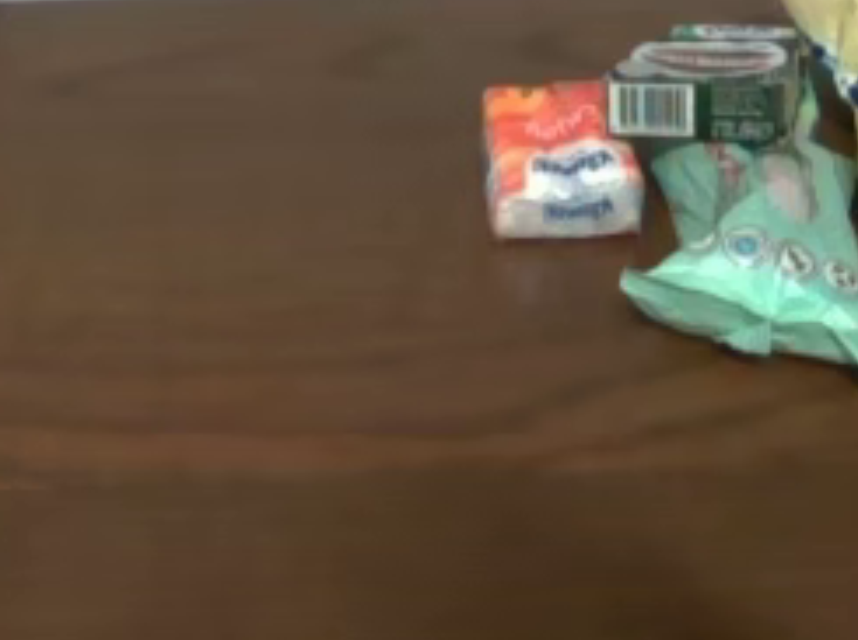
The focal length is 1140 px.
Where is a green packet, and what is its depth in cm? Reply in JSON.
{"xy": [761, 288], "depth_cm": 33.8}
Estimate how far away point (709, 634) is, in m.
0.275
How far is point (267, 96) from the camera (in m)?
0.518
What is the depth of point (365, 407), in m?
0.345
